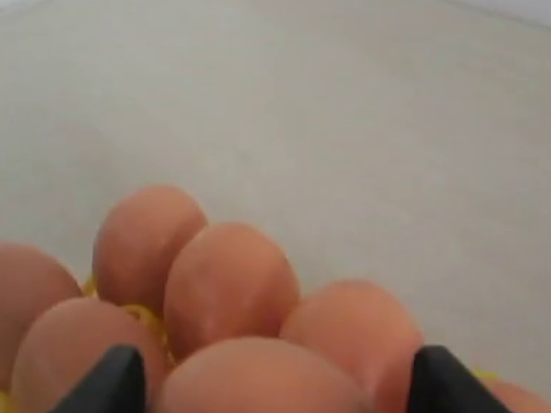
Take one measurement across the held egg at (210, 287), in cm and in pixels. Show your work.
Actual size ≈ 3.9 cm
Endpoints: (164, 298), (292, 270)
Apparent size = sqrt((292 - 164)^2 + (298 - 270)^2) = 131 px
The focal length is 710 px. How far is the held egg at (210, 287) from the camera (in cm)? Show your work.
Depth = focal length * actual size / apparent size = 710 * 3.9 / 131 = 21.1 cm
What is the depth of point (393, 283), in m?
0.293
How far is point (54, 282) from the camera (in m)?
0.214
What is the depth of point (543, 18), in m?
0.469
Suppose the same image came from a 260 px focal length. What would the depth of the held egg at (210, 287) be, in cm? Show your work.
Depth = focal length * actual size / apparent size = 260 * 3.9 / 131 = 7.7 cm
